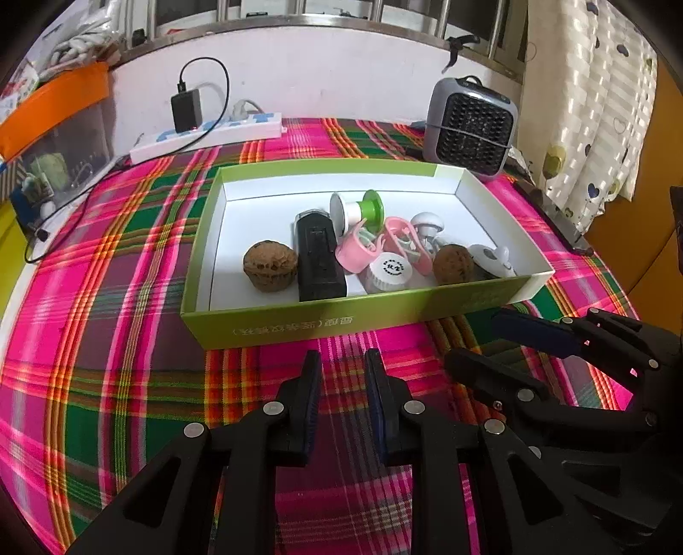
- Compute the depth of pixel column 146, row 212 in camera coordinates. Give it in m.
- around 0.203 m
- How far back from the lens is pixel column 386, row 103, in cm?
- around 42.0 cm
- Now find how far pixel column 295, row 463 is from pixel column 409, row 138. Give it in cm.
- around 47.8 cm
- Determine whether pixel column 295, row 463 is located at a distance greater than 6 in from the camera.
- no
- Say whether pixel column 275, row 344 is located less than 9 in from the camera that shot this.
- yes
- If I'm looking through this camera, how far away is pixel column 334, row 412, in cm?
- around 11.7 cm
